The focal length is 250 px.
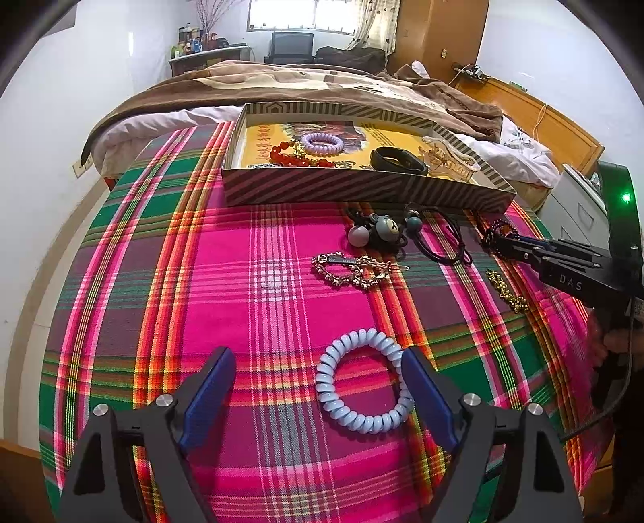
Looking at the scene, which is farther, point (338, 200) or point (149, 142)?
point (149, 142)

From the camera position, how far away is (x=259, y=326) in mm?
133

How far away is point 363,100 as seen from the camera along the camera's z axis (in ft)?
2.270

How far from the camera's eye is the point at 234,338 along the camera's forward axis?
0.127 metres

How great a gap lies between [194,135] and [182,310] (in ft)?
0.992

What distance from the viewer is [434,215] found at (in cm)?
21.7

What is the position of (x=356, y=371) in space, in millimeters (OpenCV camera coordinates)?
(20, 47, 123)

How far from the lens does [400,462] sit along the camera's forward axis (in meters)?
0.094

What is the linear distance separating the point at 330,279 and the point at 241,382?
0.081m

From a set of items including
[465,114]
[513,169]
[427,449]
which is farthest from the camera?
[465,114]

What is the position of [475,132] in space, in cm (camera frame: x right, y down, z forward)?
(66.7, -63.8, 75.6)

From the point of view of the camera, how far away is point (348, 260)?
0.164m

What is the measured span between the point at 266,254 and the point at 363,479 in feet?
0.482

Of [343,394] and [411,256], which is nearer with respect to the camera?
[343,394]

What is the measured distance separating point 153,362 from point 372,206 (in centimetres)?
20.4

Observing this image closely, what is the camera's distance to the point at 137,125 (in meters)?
0.431

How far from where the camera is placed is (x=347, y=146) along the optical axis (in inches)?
10.83
